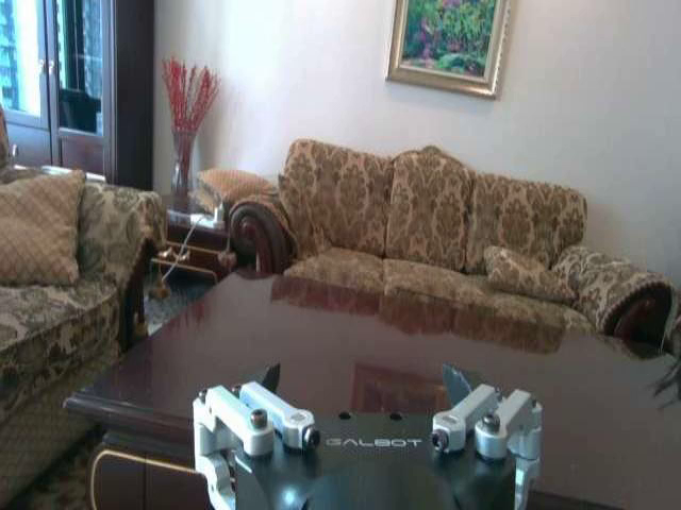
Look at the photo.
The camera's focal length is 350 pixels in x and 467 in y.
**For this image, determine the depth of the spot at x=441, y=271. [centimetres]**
The camera is 209.7 centimetres from the spot at x=441, y=271.

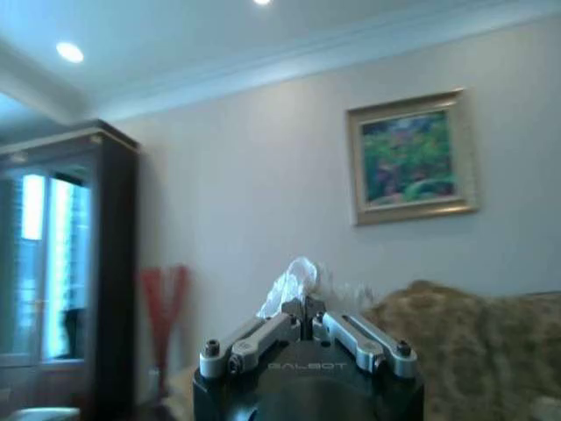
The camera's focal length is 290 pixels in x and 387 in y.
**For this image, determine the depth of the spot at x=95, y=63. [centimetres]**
The camera is 229.5 centimetres from the spot at x=95, y=63.

